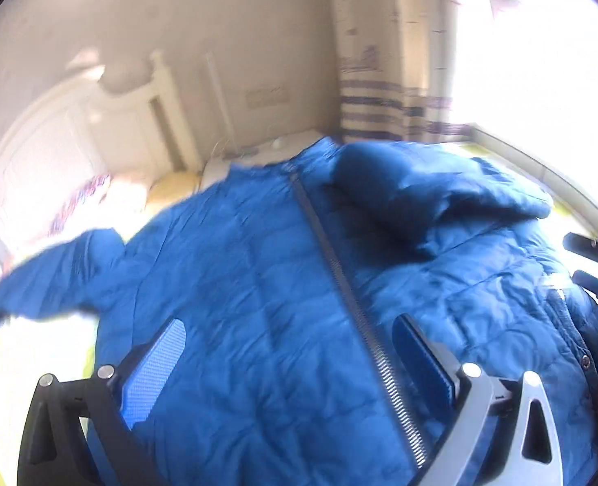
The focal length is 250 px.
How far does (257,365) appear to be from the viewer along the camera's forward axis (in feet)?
0.554

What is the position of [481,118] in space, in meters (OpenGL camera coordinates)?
(0.413, 0.280, -0.404)

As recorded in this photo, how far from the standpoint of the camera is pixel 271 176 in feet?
1.258

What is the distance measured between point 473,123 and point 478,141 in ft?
0.147

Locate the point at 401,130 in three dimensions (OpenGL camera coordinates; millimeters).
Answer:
(343, 374, -734)

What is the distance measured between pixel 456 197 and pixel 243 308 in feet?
0.708

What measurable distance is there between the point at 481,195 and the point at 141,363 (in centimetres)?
28.2

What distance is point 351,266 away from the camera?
226 millimetres

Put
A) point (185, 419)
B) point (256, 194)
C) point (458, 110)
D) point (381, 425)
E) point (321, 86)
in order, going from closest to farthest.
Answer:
point (381, 425) → point (185, 419) → point (256, 194) → point (458, 110) → point (321, 86)

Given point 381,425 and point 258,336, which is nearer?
point 381,425

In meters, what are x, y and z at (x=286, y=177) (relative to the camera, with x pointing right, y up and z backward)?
(-0.019, 0.099, -0.373)

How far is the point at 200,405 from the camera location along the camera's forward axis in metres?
0.149

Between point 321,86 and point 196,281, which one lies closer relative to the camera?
point 196,281

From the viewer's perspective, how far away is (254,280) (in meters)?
0.240

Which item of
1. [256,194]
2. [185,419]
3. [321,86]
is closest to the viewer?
[185,419]

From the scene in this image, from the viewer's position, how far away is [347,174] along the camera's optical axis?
0.293m

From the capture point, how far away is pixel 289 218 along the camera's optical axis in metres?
0.303

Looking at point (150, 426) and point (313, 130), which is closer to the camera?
point (150, 426)

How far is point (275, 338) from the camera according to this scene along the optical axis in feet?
0.608

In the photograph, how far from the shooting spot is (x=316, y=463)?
4.24 inches

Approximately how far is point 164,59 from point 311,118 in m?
0.704

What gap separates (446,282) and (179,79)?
43.11 inches

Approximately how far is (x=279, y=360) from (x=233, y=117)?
1.028m
